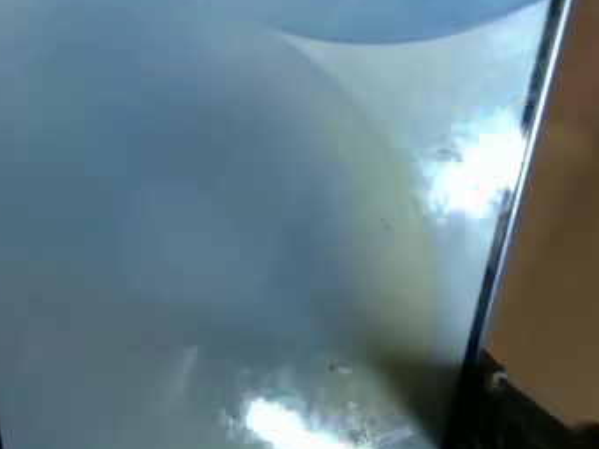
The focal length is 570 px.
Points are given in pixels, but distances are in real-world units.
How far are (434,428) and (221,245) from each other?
1.72 inches

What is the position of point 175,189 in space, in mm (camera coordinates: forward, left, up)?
(74, 16, 5)

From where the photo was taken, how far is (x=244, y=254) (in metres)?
0.079

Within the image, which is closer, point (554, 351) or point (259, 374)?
point (259, 374)

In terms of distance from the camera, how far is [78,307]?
0.079 m

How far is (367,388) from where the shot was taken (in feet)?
0.301

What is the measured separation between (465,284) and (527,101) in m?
0.026

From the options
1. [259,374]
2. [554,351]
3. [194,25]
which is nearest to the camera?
[194,25]

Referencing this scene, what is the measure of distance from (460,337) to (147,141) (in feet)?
0.175

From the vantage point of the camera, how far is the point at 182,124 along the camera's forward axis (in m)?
0.071

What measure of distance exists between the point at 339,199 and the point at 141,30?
3.3 centimetres

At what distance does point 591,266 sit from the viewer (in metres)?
0.747

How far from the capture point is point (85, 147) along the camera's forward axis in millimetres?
70

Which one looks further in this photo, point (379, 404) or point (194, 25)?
point (379, 404)

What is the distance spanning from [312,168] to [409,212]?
0.048ft

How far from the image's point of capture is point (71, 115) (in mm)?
68

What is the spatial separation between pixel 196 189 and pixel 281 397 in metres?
0.036

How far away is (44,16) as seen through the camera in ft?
0.207

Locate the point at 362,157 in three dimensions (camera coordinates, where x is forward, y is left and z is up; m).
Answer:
(0.076, -0.008, 0.009)

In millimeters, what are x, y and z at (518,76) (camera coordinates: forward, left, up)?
(74, -26, 18)

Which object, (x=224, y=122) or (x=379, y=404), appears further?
(x=379, y=404)

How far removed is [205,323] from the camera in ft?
0.273

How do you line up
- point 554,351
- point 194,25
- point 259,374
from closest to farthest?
point 194,25 → point 259,374 → point 554,351
